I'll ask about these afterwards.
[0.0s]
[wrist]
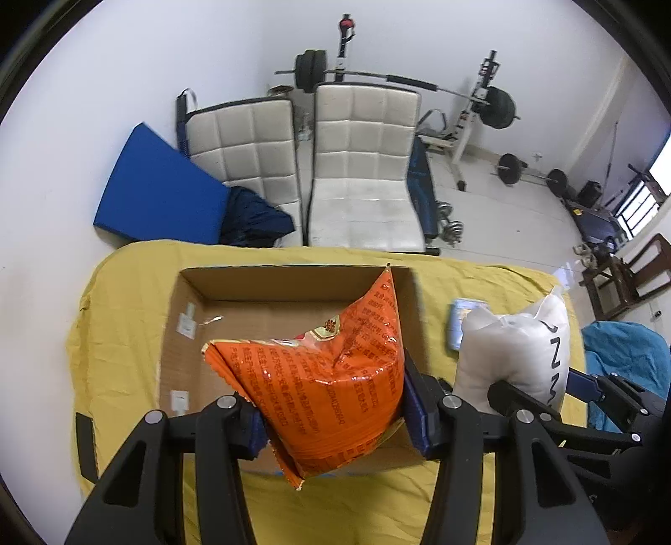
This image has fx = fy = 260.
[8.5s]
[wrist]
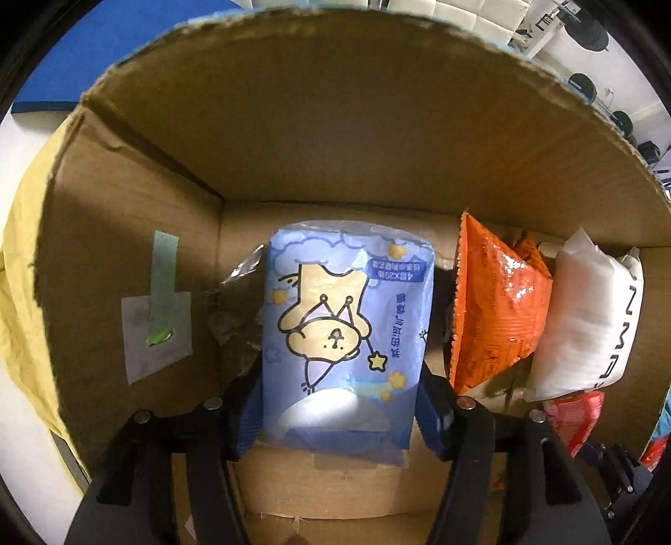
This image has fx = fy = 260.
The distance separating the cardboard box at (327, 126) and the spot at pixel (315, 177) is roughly 3 cm.
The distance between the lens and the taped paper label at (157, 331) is 8 cm.
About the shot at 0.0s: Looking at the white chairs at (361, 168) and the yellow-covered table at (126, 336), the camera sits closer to the yellow-covered table.
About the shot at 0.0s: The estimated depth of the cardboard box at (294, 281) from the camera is 35 cm.
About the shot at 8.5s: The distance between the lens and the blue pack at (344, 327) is 9 cm.
